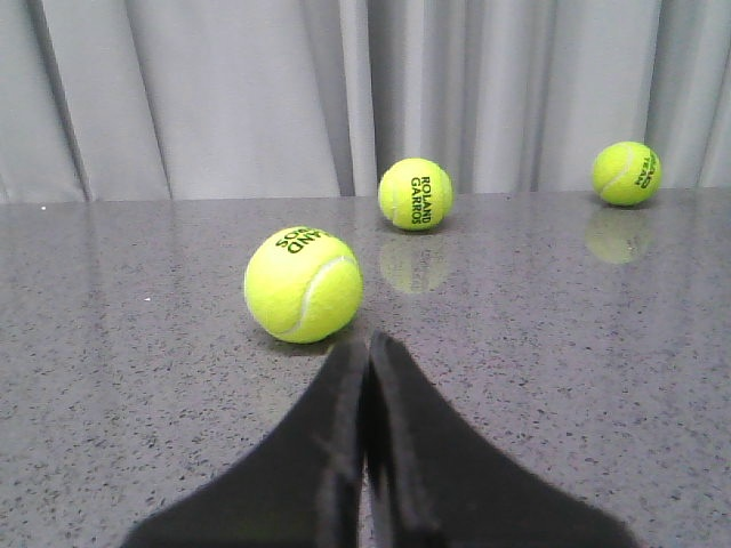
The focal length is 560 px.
Q: Could you estimate how far the tennis ball @ <303, 280> is from the camera (cm)?
A: 30.0
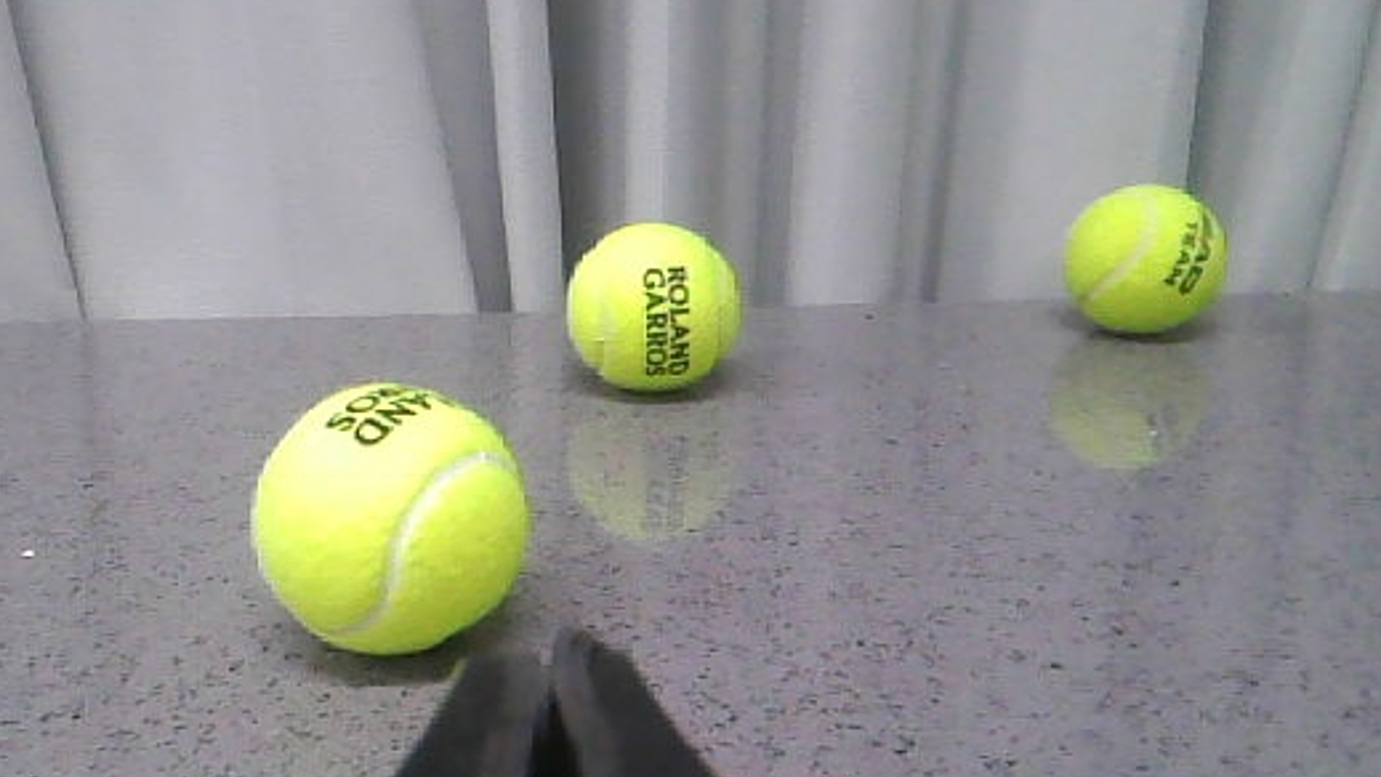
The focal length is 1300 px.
Q: Could you estimate how far the tennis ball @ <389, 506> is from the camera (cm)?
A: 30.0
